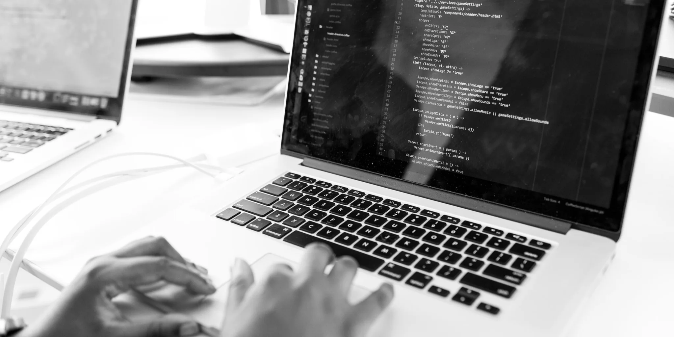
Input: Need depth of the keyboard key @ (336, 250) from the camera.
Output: 56.1 cm
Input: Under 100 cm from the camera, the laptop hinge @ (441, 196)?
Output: yep
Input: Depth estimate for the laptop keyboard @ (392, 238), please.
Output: 56.9 cm
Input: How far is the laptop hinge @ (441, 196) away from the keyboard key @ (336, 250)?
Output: 12.7 cm
